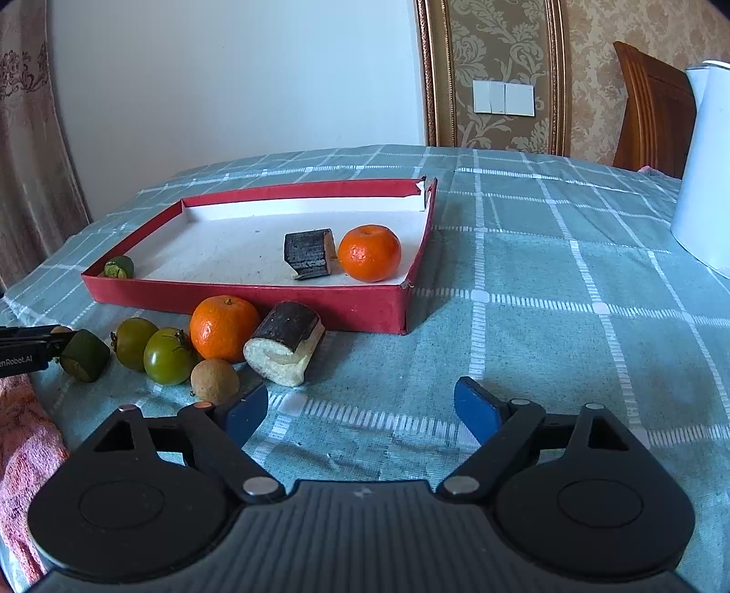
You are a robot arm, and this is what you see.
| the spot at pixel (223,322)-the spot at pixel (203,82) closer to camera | The spot at pixel (223,322) |
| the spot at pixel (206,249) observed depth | 321 mm |
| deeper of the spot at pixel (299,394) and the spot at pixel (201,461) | The spot at pixel (299,394) |
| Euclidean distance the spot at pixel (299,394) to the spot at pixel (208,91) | 976 mm |
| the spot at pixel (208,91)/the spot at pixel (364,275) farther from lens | The spot at pixel (208,91) |
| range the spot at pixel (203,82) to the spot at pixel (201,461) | 1045 mm |
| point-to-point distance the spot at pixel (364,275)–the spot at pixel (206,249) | 186 mm |
